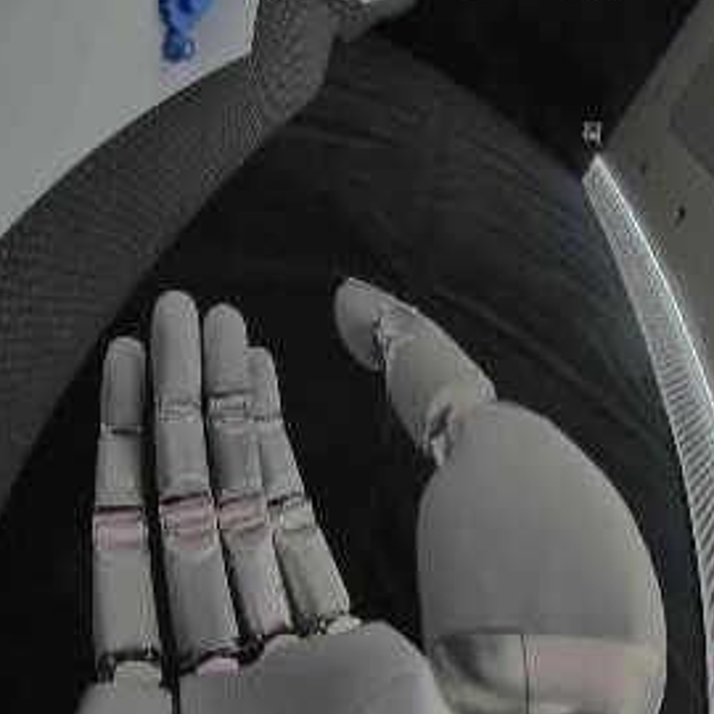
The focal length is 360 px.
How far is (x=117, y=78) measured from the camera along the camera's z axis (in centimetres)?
18.9

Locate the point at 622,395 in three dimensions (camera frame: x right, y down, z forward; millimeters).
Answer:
(1106, 93, 1222)

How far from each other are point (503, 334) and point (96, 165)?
1.088 metres

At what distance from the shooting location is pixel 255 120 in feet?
1.571

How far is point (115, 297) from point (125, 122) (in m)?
0.135

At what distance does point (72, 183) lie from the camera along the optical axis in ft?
0.627

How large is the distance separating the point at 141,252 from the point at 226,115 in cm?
17.6

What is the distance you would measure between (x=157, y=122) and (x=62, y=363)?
184 millimetres

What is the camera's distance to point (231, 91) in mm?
373

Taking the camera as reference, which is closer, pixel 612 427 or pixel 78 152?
pixel 78 152

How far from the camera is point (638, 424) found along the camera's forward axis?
1175 millimetres

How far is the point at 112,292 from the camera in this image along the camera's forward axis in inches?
11.31

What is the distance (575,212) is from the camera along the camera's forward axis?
84.58 inches

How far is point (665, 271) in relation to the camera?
154.2 cm

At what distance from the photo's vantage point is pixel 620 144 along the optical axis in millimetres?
2292

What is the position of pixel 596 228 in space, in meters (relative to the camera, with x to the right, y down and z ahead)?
(1.746, -0.812, 2.222)

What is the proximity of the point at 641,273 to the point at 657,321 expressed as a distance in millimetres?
362

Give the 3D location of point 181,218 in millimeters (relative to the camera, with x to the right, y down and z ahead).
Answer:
(-204, -135, 377)

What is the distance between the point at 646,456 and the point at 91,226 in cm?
165.3
